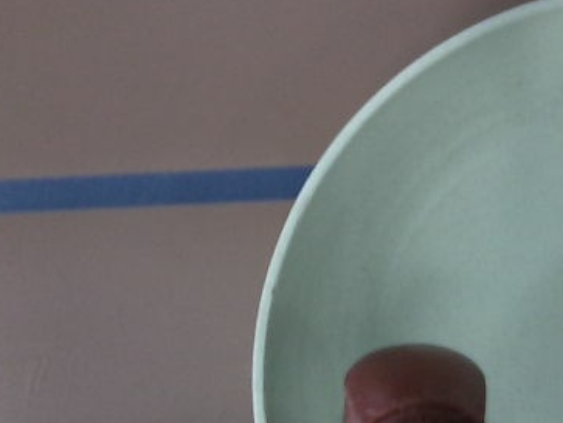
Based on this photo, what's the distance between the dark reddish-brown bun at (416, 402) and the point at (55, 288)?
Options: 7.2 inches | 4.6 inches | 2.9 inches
4.6 inches
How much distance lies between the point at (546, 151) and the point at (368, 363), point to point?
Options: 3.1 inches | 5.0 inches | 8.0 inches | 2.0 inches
3.1 inches
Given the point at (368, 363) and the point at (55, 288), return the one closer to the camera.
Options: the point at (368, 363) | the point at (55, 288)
the point at (368, 363)
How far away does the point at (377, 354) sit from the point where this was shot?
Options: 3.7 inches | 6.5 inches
6.5 inches
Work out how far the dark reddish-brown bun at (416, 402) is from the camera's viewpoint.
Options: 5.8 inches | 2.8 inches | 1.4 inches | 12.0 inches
5.8 inches
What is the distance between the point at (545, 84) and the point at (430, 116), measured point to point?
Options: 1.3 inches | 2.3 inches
1.3 inches
